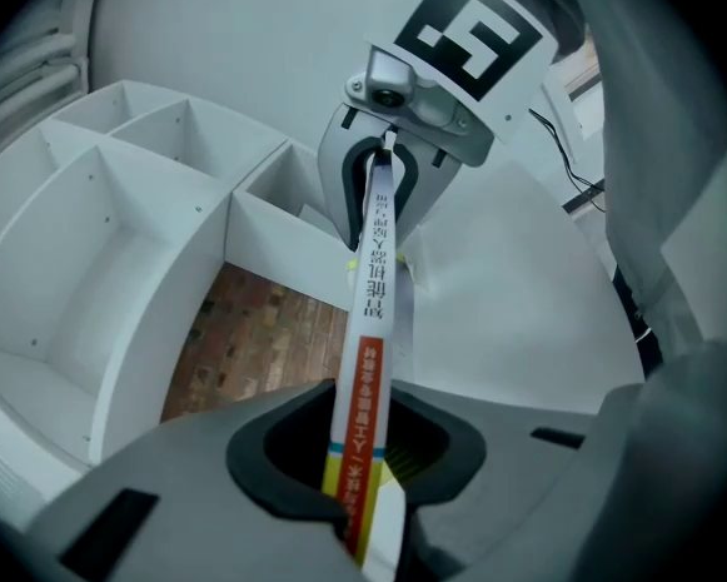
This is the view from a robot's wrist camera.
The spot at pixel 322,197 from the spot at pixel 411,207, distance in inches? A rough figure will do. Spell it out. -> nineteen inches
For the spot at pixel 457,322 and the spot at pixel 473,353, whose distance to the camera is larger? -> the spot at pixel 457,322
Estimate depth: the spot at pixel 322,197. Use inches. A rough figure will do. Spell it out. -> twenty-one inches
Which of the two, the spot at pixel 419,289 or the spot at pixel 383,122, is further from the camera? -> the spot at pixel 419,289
the spot at pixel 263,307 vs the spot at pixel 411,207, which is further away -> the spot at pixel 263,307
Kindly provide the distance between the spot at pixel 383,122 and the spot at pixel 457,322. Use inches. A rough figure will do. Spell it out. -> fifteen inches
What's the length of the vector from the spot at pixel 263,307 to the spot at pixel 473,353 in inches? A rough figure will do. Spell it out. -> twenty-two inches
